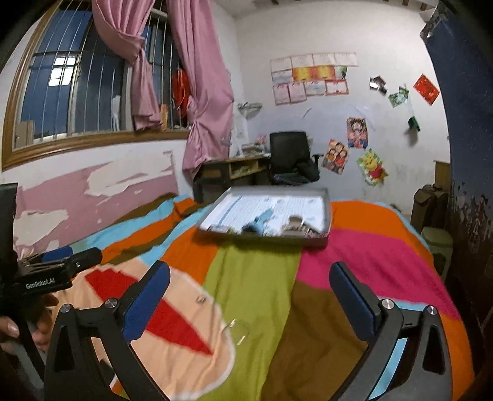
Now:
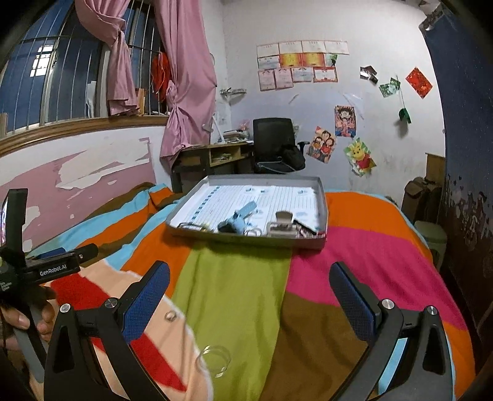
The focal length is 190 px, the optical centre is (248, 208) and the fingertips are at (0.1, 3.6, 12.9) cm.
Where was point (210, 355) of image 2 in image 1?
[235, 327]
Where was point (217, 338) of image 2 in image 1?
[239, 315]
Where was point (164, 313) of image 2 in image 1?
[195, 297]
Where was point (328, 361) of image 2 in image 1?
[329, 333]
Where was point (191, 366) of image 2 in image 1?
[218, 336]
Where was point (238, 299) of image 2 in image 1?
[257, 285]
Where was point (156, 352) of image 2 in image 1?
[189, 326]
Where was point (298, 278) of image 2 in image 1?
[306, 269]
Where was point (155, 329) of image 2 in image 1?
[188, 309]
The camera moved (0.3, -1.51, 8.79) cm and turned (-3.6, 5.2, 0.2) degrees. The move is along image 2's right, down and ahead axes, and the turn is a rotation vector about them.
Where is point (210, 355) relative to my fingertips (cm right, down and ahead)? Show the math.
Match in image 1: (235, 327)
Lens distortion: too large to triangulate
Estimated depth: about 20.0 cm
Right of the camera: about -5.2 cm
Down from the camera: about 20.4 cm
Offset = (right, down, depth) - fingertips = (-5.2, 20.4, 20.0) - (0.1, 3.6, 12.9) = (-5.3, 16.8, 7.1) cm
Would closing now pinch that exact spot? no
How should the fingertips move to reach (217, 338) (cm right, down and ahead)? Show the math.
Match in image 1: (239, 315)
Lens distortion: too large to triangulate
Estimated depth: about 22.8 cm
Right of the camera: about -4.5 cm
Down from the camera: about 19.0 cm
Offset = (right, down, depth) - fingertips = (-4.5, 19.0, 22.8) - (0.1, 3.6, 12.9) = (-4.6, 15.4, 9.9) cm
Would closing now pinch that exact spot? no
